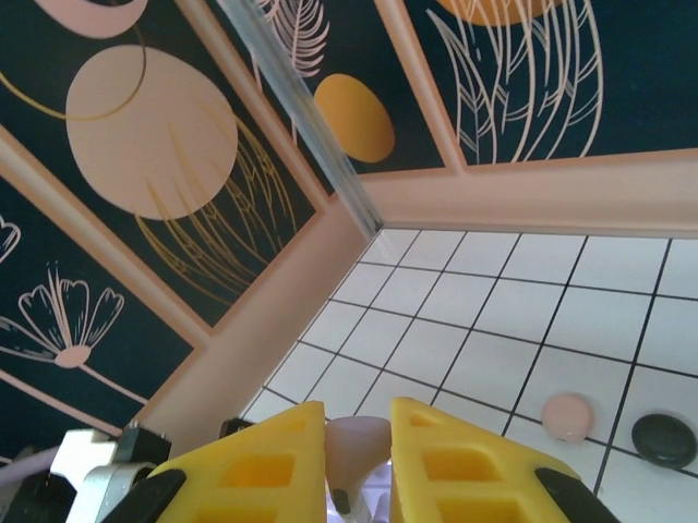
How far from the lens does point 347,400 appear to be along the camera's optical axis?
2.066 feet

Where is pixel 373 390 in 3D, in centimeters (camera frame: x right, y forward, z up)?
(3.6, 61.8, -17.9)

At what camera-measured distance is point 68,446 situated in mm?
179

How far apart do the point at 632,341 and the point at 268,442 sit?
1.760 feet

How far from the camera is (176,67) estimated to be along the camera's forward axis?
0.66 m

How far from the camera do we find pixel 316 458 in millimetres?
67

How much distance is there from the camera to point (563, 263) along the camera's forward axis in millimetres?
614

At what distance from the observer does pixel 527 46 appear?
520 mm

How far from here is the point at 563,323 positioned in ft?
1.79

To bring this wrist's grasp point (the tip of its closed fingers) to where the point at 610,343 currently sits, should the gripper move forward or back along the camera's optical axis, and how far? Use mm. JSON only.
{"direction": "forward", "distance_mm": 403}

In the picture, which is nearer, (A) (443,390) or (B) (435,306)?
(A) (443,390)

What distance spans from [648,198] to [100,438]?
2.167ft

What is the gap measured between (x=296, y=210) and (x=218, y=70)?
27.9 cm

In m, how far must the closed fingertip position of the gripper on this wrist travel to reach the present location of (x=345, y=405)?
0.56

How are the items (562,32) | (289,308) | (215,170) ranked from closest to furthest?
1. (562,32)
2. (215,170)
3. (289,308)

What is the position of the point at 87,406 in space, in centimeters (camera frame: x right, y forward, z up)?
(-37.7, 61.7, -20.4)

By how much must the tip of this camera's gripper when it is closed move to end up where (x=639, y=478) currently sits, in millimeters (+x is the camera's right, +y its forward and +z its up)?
(266, 300, -162)

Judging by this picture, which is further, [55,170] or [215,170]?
[215,170]

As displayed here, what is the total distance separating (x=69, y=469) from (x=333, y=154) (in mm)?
763

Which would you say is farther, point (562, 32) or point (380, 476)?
point (562, 32)

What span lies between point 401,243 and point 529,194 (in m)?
0.25

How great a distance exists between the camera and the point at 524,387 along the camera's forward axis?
1.676 ft

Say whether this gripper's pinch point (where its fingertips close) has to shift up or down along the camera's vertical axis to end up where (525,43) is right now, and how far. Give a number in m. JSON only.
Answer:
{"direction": "up", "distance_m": 0.306}

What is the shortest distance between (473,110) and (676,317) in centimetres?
37.2

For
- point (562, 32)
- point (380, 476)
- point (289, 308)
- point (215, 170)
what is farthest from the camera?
point (289, 308)

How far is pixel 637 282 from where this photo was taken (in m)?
0.54

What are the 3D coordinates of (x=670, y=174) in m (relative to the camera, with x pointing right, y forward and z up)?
(0.401, 0.532, 0.114)
